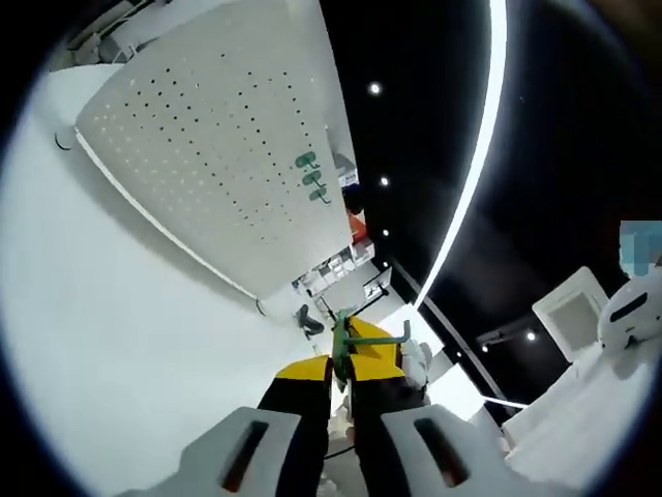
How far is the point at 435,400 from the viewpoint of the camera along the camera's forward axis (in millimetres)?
4124

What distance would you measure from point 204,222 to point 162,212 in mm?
91

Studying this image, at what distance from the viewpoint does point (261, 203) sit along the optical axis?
0.426 meters

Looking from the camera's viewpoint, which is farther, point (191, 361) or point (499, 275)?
point (499, 275)

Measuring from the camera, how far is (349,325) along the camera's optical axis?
0.444 ft

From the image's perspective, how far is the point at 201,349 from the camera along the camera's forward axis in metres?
0.265

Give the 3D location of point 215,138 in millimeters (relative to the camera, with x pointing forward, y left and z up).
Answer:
(277, 192, 185)

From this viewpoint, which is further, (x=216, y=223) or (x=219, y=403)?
(x=216, y=223)

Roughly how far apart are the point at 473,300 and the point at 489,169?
242.1 cm

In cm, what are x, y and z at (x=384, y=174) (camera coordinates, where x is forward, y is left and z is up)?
(357.5, -84.5, 137.5)

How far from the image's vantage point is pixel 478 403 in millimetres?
3838

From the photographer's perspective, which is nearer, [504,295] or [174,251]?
[174,251]

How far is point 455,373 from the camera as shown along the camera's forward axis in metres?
4.418

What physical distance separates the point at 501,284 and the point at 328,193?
3.191 metres

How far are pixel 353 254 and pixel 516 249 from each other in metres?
3.426

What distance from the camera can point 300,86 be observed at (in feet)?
0.930

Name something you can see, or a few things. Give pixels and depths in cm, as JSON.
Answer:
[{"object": "mounting plate", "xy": [196, 134], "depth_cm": 25.1}]

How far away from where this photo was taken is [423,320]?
17.313ft
